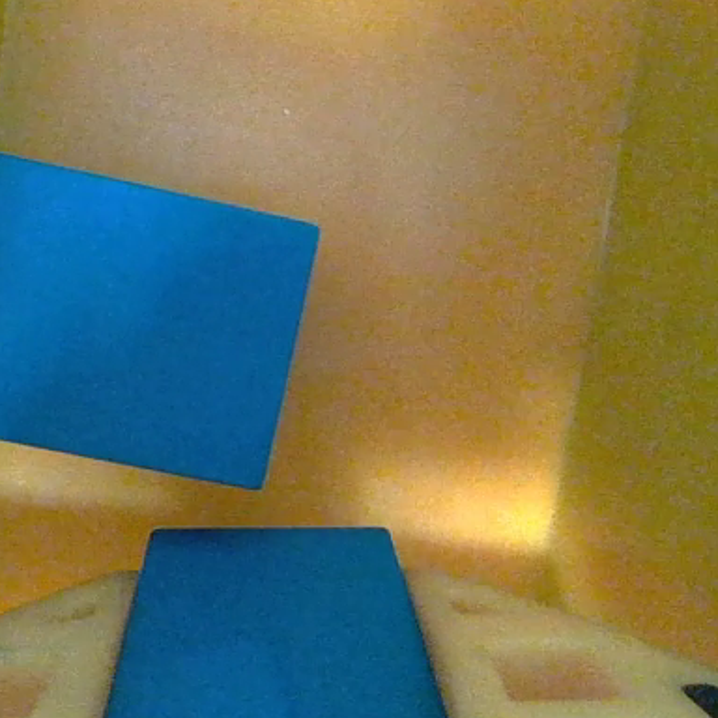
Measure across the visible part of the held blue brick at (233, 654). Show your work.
Physical size ≈ 3.1 cm
Edge pixels: (120, 654), (427, 654)
Size in the image = 427 − 120 = 307 px
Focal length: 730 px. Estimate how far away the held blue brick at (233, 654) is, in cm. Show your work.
Distance = focal length × physical size / size in the image = 730 × 3.1 / 307 = 7.4 cm
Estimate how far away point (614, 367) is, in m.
0.112
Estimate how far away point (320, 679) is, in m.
0.069
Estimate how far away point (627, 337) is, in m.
0.110
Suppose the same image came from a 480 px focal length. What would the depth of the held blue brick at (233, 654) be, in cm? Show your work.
Distance = focal length × physical size / size in the image = 480 × 3.1 / 307 = 4.8 cm
